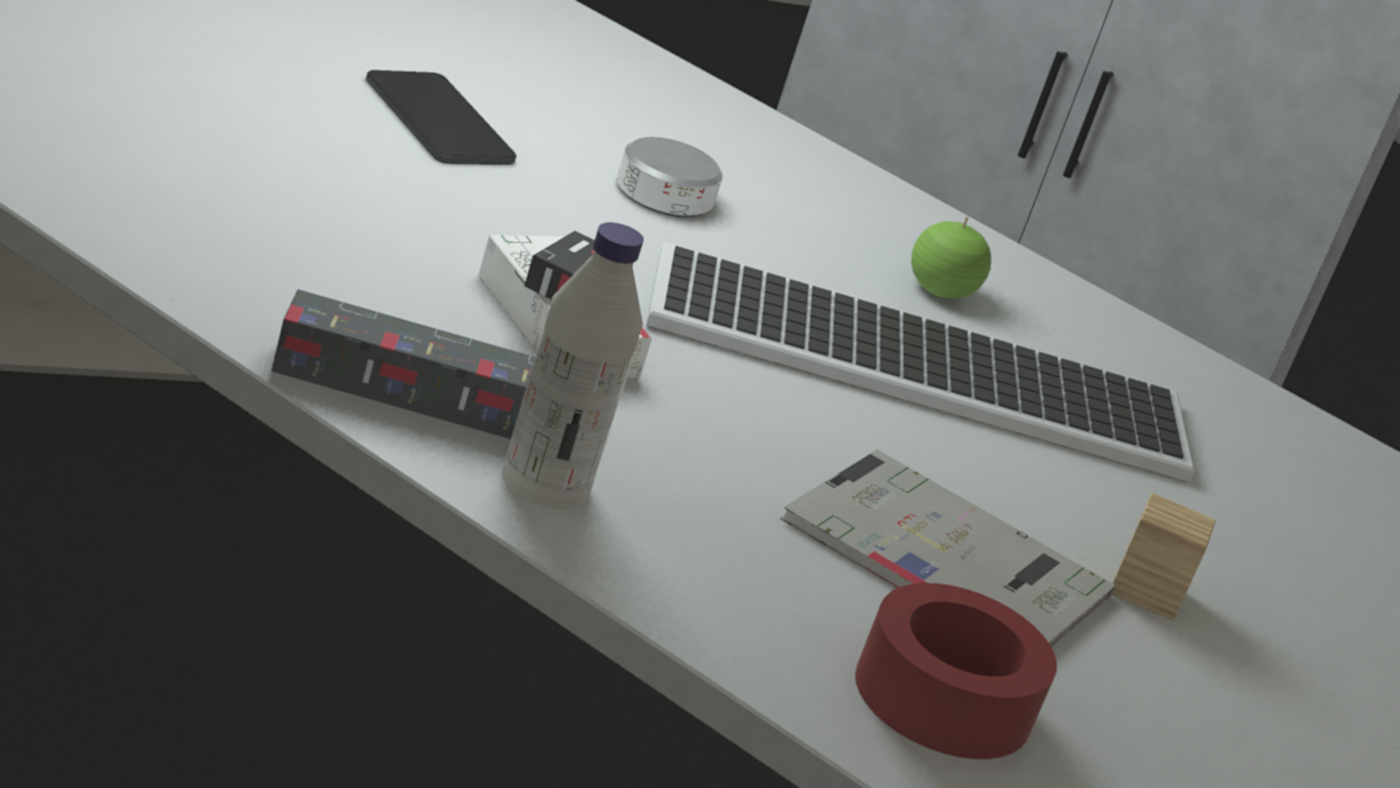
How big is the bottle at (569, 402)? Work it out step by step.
Real size ≈ 19.5 cm
Endpoints: (539, 504), (623, 224)
Size in the image = √((623 − 539)² + (504 − 224)²) = 292 px
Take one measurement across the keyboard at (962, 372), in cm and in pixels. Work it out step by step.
Real size ≈ 43.1 cm
Endpoints: (654, 283), (1186, 437)
Size in the image = √((1186 − 654)² + (437 − 283)²) = 554 px
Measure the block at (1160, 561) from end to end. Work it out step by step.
Real size ≈ 7.5 cm
Endpoints: (1141, 606), (1184, 507)
Size in the image = √((1184 − 1141)² + (606 − 507)²) = 108 px
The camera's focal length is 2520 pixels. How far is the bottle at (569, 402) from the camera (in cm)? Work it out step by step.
Depth = focal length × real size ÷ size in the image = 2520 × 19.5 ÷ 292 = 168.3 cm
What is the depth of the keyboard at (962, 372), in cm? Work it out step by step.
Depth = focal length × real size ÷ size in the image = 2520 × 43.1 ÷ 554 = 196.1 cm
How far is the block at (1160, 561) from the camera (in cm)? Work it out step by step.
Depth = focal length × real size ÷ size in the image = 2520 × 7.5 ÷ 108 = 175.0 cm
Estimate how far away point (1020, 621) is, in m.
1.594
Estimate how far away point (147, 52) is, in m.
2.075
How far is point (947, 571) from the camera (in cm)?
169.8
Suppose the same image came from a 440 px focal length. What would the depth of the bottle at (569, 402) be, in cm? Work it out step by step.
Depth = focal length × real size ÷ size in the image = 440 × 19.5 ÷ 292 = 29.4 cm
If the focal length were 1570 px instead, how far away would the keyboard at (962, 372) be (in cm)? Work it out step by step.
Depth = focal length × real size ÷ size in the image = 1570 × 43.1 ÷ 554 = 122.1 cm
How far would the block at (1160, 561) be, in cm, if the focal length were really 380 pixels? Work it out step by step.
Depth = focal length × real size ÷ size in the image = 380 × 7.5 ÷ 108 = 26.4 cm
